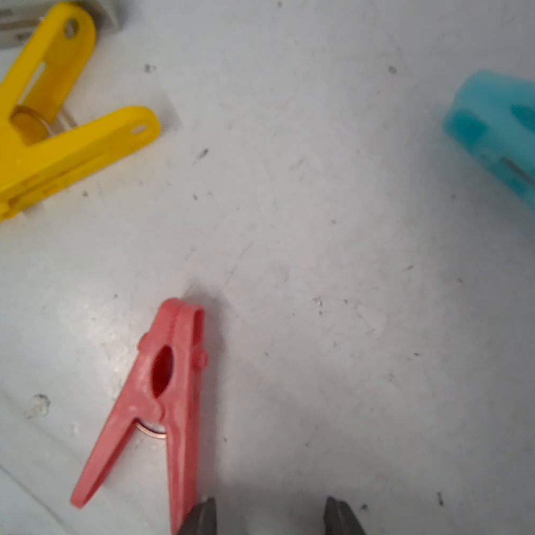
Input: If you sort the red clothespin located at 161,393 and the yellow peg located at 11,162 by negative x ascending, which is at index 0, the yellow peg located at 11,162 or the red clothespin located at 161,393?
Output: the red clothespin
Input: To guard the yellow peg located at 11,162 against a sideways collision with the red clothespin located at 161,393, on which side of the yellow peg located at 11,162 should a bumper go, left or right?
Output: right
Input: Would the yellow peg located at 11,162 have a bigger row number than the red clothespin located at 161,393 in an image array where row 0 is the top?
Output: no
